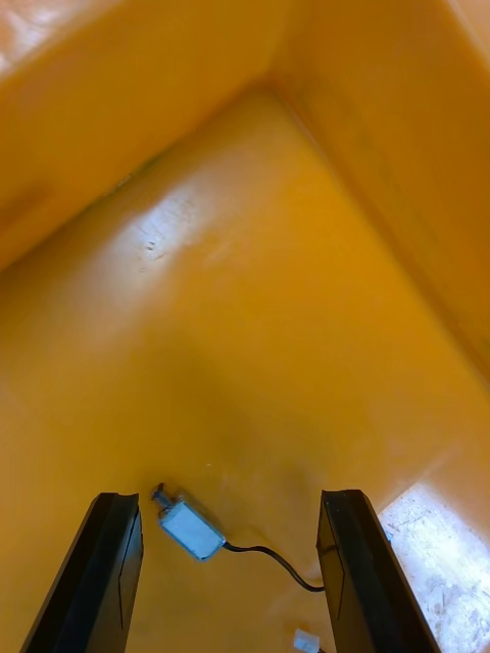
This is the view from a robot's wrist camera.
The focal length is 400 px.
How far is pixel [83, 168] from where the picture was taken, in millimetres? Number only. 116
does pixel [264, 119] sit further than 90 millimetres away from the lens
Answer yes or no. yes
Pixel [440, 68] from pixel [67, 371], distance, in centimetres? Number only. 13.7
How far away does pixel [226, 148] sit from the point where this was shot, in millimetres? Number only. 142
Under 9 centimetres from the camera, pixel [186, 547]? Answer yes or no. no
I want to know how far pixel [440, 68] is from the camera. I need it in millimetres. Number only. 94
